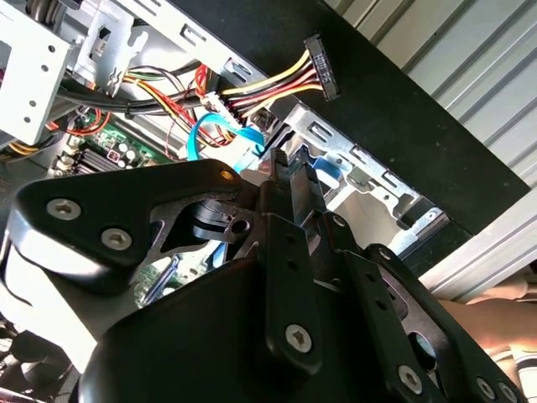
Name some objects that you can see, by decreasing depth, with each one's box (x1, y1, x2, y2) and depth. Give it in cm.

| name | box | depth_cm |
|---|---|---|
| green circuit board | [134, 263, 182, 307] | 41.2 |
| green circuit board | [86, 124, 170, 166] | 32.0 |
| multicolored wire bundle | [0, 131, 63, 163] | 31.1 |
| multicolored wire bundle | [46, 109, 111, 137] | 30.0 |
| multicolored wire bundle | [128, 60, 201, 81] | 28.1 |
| multicolored wire bundle | [124, 73, 232, 148] | 24.9 |
| silver metal bracket | [66, 0, 149, 96] | 24.2 |
| blue ribbon cable | [187, 113, 264, 161] | 22.0 |
| silver metal bracket | [388, 207, 448, 255] | 18.8 |
| silver metal bracket | [285, 104, 420, 219] | 18.6 |
| silver metal bracket | [0, 1, 72, 144] | 14.9 |
| multicolored wire bundle | [221, 50, 323, 118] | 14.5 |
| silver metal bracket | [117, 0, 267, 86] | 13.3 |
| black power connector | [305, 34, 340, 101] | 12.1 |

